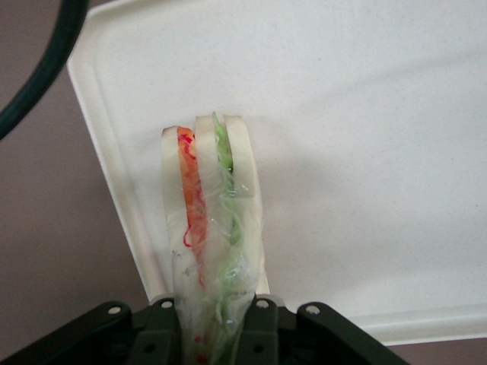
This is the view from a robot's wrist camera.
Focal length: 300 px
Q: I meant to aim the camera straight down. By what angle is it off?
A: 16°.
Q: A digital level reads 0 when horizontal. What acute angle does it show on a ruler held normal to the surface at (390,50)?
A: 89°.
